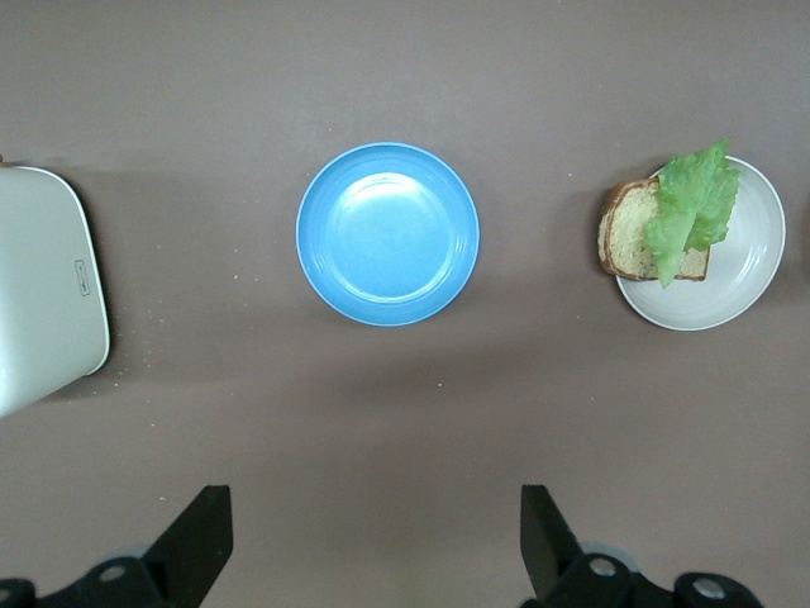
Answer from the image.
> What depth does the camera see the ruffled green lettuce leaf at? [centimetres] Roughly is fine.
About 49 centimetres
> What's the blue plate at 386,233's width? [centimetres] Roughly is fine.
About 20 centimetres
> Q: distance between the blue plate at 386,233 and the ruffled green lettuce leaf at 691,202? [centimetres] Roughly is fine.
About 32 centimetres
